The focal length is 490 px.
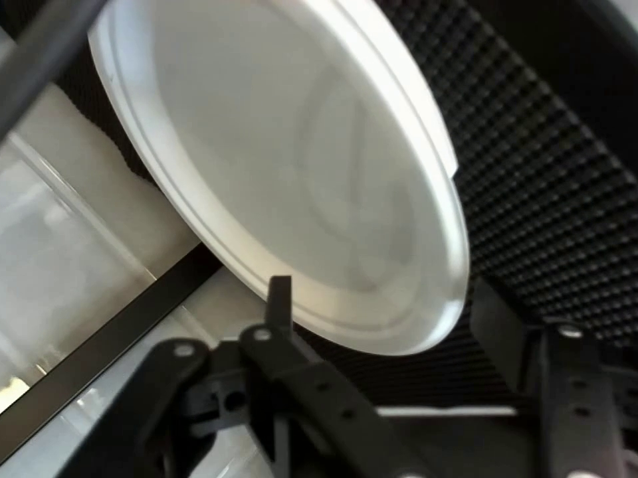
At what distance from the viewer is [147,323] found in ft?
1.174

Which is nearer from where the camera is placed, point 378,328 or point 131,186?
point 378,328

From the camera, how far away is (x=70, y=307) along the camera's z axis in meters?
0.356

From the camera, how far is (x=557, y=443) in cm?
7.7

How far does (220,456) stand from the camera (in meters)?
0.371

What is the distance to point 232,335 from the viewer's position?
1.280 feet

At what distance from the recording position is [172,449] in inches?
3.76

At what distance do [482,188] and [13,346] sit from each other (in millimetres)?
334

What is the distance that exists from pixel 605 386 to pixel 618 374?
26 millimetres

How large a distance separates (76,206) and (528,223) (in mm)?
335

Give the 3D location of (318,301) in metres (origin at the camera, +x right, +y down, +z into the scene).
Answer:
(0.000, 0.032, 0.245)

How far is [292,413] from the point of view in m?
0.093

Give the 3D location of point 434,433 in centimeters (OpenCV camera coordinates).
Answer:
(2.1, 3.6, 9.1)

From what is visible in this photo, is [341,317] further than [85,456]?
Yes

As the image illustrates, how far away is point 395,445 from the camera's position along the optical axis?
76mm

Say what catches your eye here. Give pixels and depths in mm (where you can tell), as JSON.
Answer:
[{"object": "ribbed black liner", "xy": [565, 219], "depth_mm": 154}, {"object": "plate", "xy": [300, 153]}]

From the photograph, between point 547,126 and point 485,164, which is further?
point 485,164
